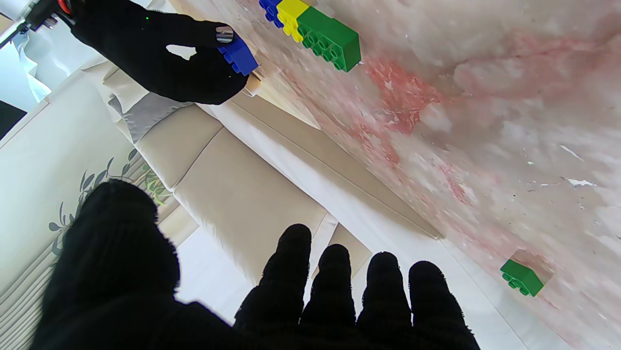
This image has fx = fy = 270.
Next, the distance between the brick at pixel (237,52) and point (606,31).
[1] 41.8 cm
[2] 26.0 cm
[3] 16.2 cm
2
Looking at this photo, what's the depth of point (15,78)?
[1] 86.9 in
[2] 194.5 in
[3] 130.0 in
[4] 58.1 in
1
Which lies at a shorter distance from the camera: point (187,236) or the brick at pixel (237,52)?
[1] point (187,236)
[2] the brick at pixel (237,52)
2
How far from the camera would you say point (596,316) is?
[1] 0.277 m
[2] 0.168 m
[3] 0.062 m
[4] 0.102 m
1
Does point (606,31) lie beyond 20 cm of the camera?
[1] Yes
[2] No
2
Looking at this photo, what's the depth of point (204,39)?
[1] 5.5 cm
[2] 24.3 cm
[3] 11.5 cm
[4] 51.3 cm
2
